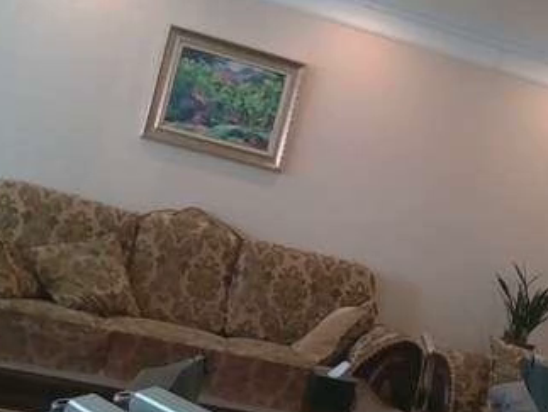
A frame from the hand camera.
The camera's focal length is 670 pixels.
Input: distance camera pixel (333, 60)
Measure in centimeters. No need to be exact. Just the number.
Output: 375
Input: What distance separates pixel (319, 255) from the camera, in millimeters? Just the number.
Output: 3434
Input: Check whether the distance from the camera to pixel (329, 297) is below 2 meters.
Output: No.
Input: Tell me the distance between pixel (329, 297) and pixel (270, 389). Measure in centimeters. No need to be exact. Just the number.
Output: 146
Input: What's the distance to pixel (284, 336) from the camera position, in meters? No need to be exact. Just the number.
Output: 3.27
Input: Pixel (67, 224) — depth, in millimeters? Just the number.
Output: 3232
